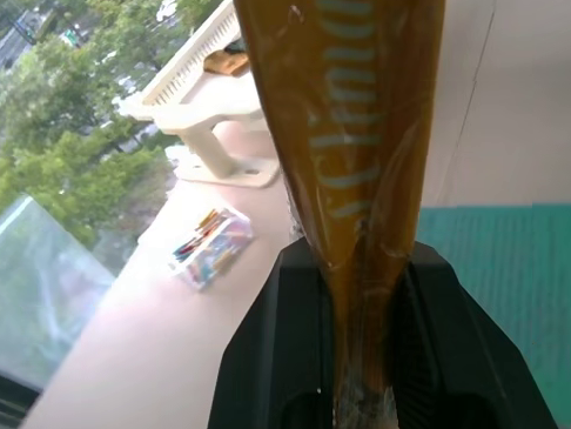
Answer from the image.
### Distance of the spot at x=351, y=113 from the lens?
57 millimeters

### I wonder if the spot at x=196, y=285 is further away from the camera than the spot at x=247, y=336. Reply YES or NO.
YES

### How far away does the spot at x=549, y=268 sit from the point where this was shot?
311 millimeters

